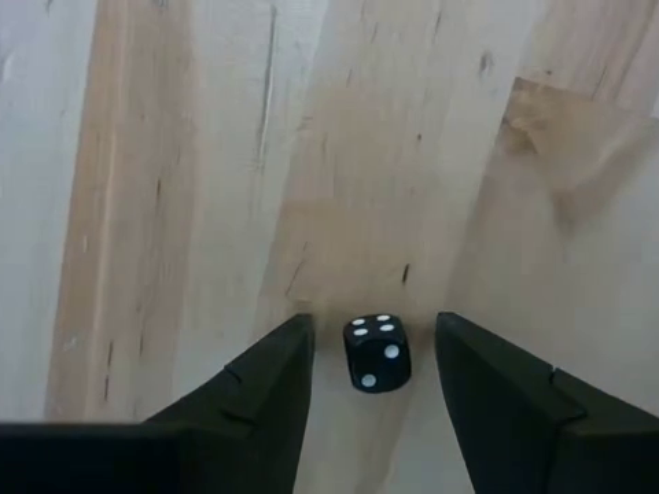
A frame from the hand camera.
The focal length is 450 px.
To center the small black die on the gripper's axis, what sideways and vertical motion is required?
0.1cm left, then 0.4cm down
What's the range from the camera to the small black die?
10.6cm
